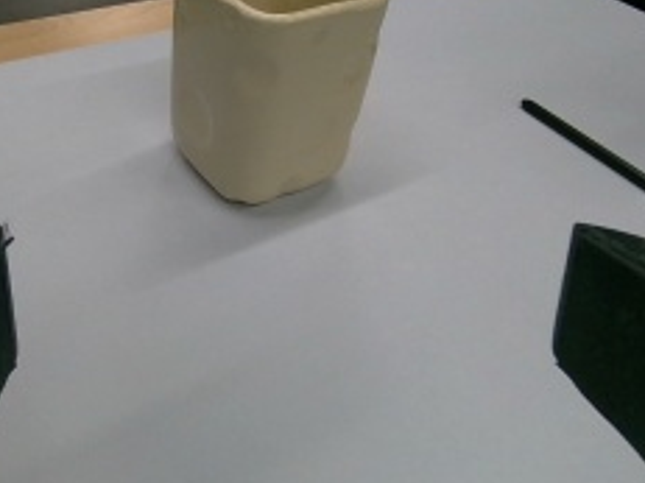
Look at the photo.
Q1. How far does point [32, 383] lie from the point of view of this shot? Tell me briefly.
A1. About 22.2 cm.

Q2. Does point [358, 280] or point [154, 132] sit farther from the camera? Tell me briefly.
A2. Point [154, 132], by depth.

Q3. Looking at this photo, is point [29, 316] or point [593, 163] farther from where the picture was taken? Tell me briefly.
A3. Point [593, 163], by depth.

Q4. Report the depth value at point [431, 422]. Tell me briefly.
A4. Depth: 25.0 cm.

